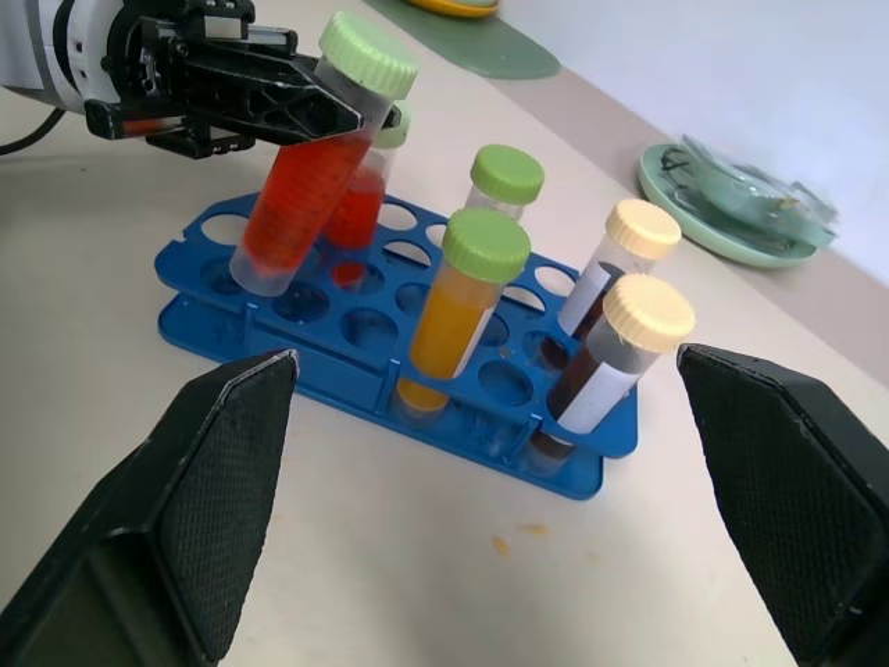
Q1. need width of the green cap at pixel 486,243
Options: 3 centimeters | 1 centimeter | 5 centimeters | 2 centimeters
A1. 3 centimeters

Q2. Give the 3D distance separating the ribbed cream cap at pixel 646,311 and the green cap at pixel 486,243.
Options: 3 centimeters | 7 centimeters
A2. 7 centimeters

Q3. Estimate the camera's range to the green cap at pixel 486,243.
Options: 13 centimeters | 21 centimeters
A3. 21 centimeters

